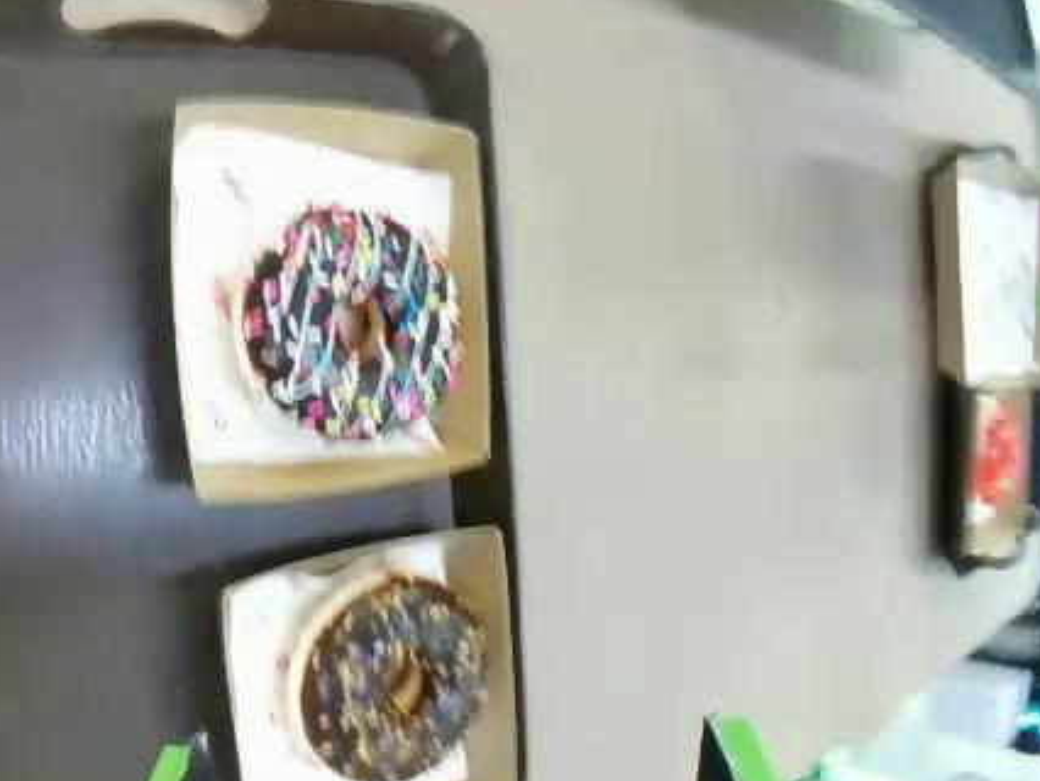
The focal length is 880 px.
1. I'm curious how wide the chocolate donut at (x=350, y=318) is. Roughly is fine. Reply in plain English.
The true width of the chocolate donut at (x=350, y=318) is 9 cm.
